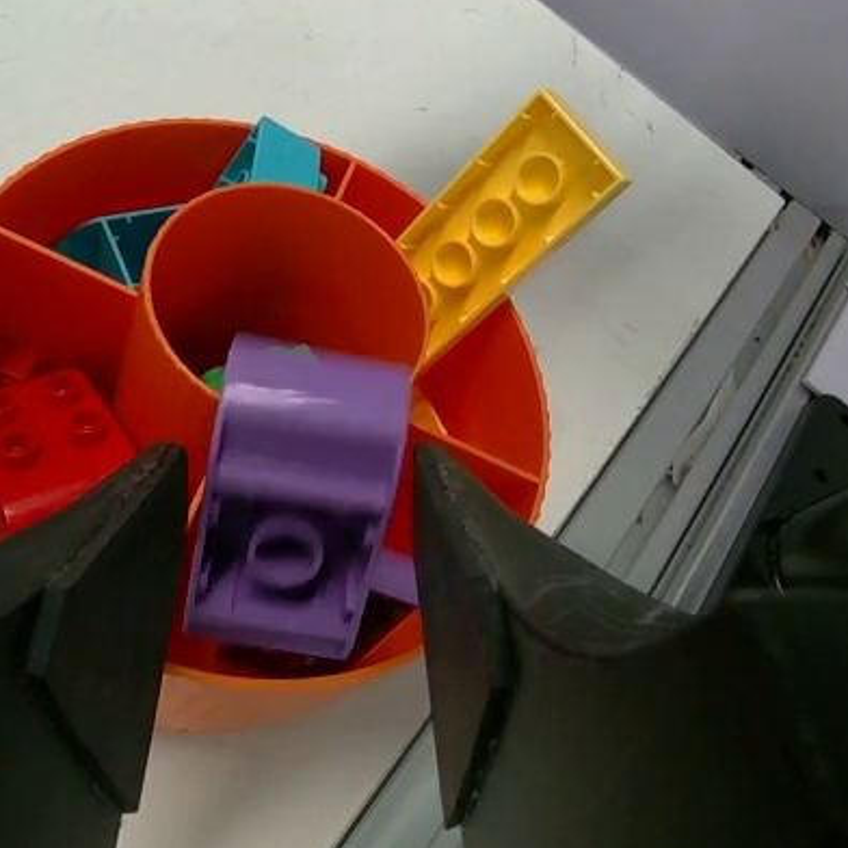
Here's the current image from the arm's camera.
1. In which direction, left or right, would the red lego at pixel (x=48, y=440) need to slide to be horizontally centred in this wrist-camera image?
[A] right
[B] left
[A] right
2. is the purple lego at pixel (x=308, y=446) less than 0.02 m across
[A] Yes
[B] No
[B] No
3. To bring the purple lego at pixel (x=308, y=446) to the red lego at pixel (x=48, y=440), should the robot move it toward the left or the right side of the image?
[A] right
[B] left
[B] left
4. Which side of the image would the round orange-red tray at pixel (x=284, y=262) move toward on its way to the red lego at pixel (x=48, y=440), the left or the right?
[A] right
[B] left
[B] left
